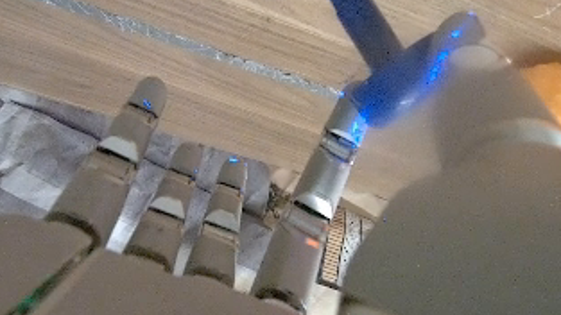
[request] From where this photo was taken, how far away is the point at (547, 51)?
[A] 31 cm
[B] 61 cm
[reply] [A]
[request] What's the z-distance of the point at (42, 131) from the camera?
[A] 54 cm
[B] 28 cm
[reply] [A]
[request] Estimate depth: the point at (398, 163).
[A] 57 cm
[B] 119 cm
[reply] [A]
